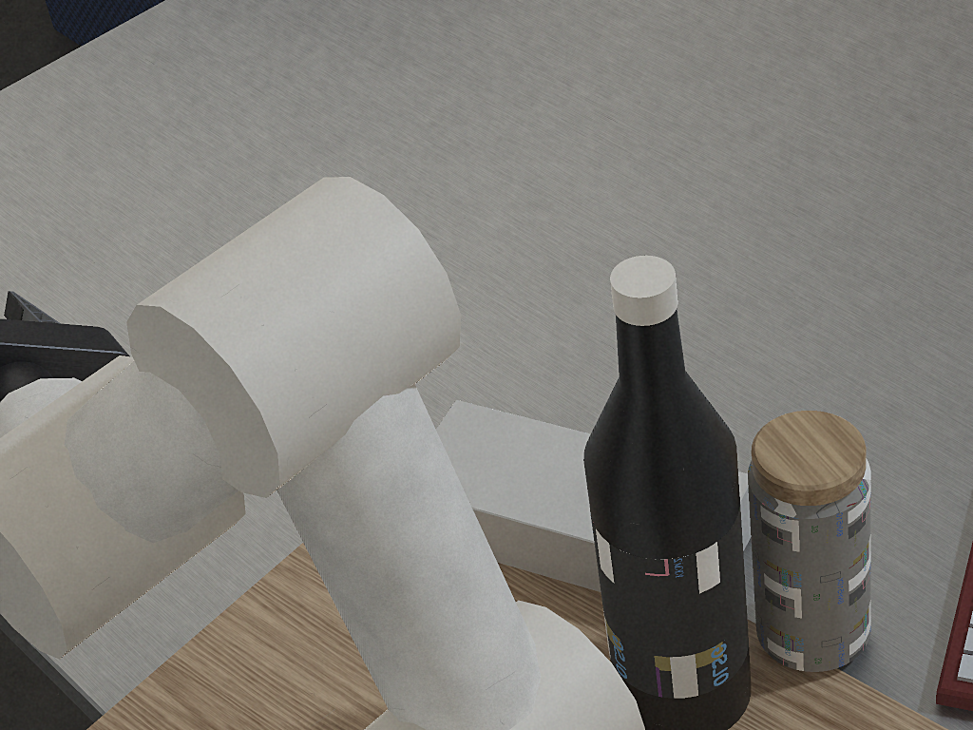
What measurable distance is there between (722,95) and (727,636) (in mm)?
596

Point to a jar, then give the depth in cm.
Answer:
(810,540), 105.1 cm

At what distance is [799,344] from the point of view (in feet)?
4.359

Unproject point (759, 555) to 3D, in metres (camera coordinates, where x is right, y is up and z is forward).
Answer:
(0.146, -0.102, 1.085)

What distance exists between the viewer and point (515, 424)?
124.3 centimetres

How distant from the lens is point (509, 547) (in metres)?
1.203

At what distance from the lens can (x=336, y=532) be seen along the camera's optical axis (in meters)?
0.887

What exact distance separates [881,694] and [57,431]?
0.478 metres

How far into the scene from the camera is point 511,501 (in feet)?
3.921

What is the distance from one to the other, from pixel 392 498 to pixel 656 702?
10.75 inches

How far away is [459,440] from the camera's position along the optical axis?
4.063ft

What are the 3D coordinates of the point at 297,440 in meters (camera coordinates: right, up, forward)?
(-0.077, -0.031, 0.836)

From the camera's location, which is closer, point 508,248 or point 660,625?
point 660,625

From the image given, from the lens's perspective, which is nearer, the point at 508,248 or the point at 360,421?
the point at 360,421

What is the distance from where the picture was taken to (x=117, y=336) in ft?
4.666

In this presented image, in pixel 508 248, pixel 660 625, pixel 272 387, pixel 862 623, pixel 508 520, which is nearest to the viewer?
pixel 272 387

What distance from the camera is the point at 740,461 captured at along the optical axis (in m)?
1.258

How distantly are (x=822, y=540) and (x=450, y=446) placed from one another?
272mm
